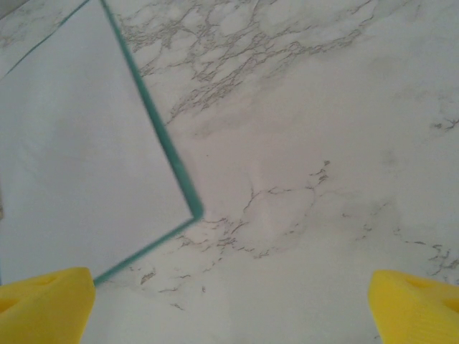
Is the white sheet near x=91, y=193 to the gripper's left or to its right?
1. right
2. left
2
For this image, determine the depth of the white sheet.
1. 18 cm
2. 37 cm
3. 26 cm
3
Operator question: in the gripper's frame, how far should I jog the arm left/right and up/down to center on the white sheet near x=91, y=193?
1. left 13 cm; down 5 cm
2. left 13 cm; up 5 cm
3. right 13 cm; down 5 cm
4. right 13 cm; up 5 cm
1
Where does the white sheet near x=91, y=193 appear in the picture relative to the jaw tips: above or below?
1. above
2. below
1
